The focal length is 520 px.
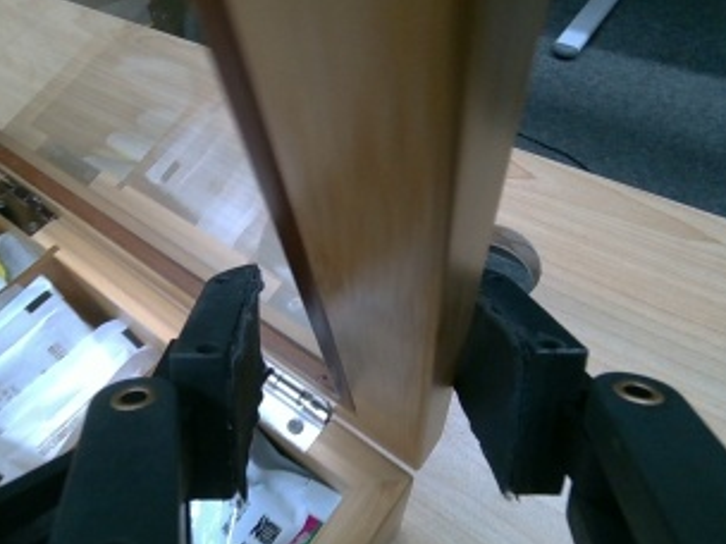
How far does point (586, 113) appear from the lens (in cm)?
133.6

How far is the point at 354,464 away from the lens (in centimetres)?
14.0

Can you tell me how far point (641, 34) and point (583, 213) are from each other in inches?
60.27

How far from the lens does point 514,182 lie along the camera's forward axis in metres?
0.300

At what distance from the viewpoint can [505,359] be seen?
7.8 centimetres

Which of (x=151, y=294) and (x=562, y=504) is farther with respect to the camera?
(x=562, y=504)

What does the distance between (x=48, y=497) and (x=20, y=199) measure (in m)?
0.181

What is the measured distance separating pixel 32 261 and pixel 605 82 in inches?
59.15

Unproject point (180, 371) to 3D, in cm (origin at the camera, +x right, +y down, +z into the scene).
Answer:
(-2.5, 1.3, 6.8)

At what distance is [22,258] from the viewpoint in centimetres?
20.6

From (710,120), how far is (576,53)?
37.0 cm

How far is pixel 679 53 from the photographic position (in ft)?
4.799

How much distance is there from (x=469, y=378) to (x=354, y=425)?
0.063m

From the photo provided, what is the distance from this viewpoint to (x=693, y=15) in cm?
156.3

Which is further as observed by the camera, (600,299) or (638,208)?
(638,208)

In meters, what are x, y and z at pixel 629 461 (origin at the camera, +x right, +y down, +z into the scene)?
(0.028, 0.020, 0.059)

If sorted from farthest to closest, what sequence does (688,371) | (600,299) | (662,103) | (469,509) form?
(662,103) > (600,299) > (688,371) > (469,509)

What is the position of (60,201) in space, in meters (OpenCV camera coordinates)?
(-0.118, -0.028, 0.191)

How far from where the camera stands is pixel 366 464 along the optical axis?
0.140 metres

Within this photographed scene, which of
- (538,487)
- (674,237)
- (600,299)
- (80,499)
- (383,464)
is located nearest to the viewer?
(80,499)

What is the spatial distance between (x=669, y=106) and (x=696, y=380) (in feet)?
4.409

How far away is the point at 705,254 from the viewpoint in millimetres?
271
